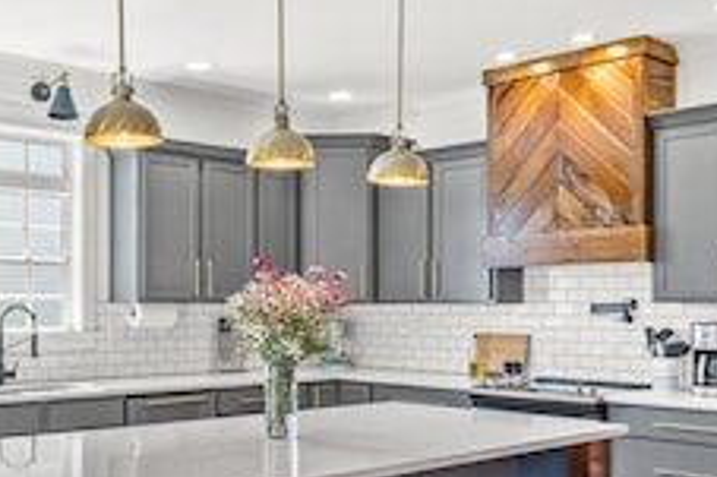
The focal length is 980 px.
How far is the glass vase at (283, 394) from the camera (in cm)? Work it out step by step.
Edge pixels: (281, 360), (281, 440)
True size ≈ 26.2 cm
Apparent size = 440 - 360 = 80 px
Depth = focal length * true size / apparent size = 980 * 26.2 / 80 = 320.9 cm
